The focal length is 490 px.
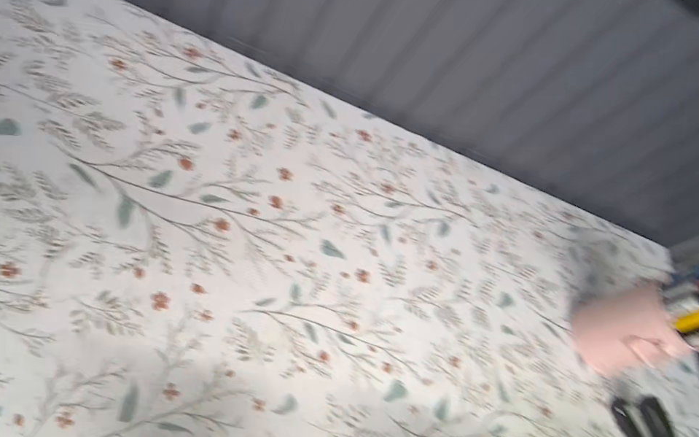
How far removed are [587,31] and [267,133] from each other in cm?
36.8

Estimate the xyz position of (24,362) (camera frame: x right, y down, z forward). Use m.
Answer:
(-0.260, 0.107, 0.345)

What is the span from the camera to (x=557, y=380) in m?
0.660

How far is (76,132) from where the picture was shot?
459mm

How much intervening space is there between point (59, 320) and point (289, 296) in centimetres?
22.4

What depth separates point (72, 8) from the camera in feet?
1.712

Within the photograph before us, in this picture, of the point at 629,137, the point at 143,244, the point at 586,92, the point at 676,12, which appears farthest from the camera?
the point at 629,137

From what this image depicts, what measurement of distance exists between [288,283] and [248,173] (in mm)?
128

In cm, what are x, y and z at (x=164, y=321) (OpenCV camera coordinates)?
(-17.1, 8.8, 42.2)

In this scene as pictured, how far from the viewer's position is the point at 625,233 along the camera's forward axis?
2.950 feet

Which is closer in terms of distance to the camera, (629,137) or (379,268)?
(379,268)

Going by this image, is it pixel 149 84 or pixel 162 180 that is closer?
pixel 162 180

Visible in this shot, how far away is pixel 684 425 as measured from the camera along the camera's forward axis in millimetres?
751

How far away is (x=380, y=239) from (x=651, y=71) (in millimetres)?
362

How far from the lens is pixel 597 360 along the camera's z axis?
0.695m

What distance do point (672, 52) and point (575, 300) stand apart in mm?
304

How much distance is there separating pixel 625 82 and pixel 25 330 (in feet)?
2.320

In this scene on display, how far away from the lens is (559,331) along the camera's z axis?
705 mm

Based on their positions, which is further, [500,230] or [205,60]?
[500,230]

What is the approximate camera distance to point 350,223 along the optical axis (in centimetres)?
59.6

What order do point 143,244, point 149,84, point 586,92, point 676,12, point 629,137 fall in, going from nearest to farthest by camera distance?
point 143,244 → point 149,84 → point 676,12 → point 586,92 → point 629,137

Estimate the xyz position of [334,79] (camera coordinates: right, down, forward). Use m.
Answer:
(-0.026, -0.167, 0.672)

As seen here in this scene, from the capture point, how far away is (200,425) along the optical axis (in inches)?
15.66
